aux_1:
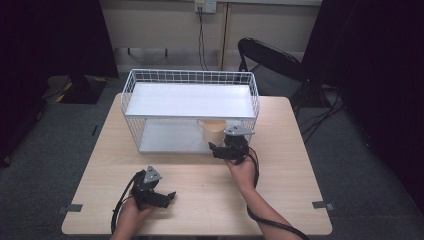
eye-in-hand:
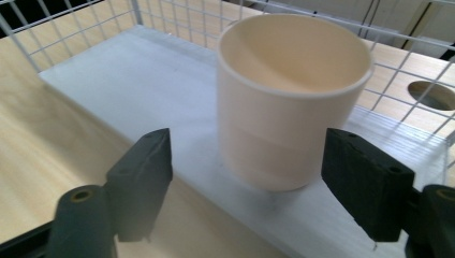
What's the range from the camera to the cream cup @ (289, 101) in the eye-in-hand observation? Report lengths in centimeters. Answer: 11.0
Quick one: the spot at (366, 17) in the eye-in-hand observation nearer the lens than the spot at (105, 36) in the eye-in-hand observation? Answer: No
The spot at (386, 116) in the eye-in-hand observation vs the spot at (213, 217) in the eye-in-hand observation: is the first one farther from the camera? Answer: Yes
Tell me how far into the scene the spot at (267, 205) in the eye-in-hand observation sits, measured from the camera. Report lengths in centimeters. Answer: 15.9
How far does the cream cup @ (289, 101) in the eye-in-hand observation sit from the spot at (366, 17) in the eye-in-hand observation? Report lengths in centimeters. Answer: 186.9
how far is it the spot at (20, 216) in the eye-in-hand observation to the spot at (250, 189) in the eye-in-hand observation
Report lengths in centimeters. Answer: 17.1
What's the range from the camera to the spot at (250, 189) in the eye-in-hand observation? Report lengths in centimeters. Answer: 16.8
